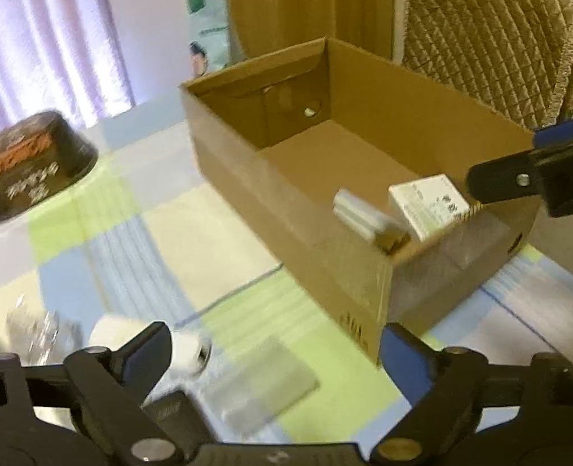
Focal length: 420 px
Operator: Please compute the straight-line distance between pixel (427, 282) and pixel (273, 307). [cm] Return JSON.
Robot: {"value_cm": 15.2}
Operator: Distance between pixel (121, 104) and pixel (321, 414) please
[cm] Return JSON.
Robot: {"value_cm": 146.0}
Operator: Pixel (481, 387) or pixel (321, 414), which one's closer? Return JSON.
Robot: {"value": "pixel (481, 387)"}
Operator: Find how much deeper pixel (273, 307) is than pixel (427, 282) in this image. [cm] Return JSON.
Robot: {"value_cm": 10.0}
Operator: Tell me the distance between the camera and pixel (121, 104). [cm] Return JSON.
Robot: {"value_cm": 145.1}
Operator: What's the camera depth reading for pixel (262, 339)? [cm] Return JSON.
Robot: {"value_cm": 35.4}
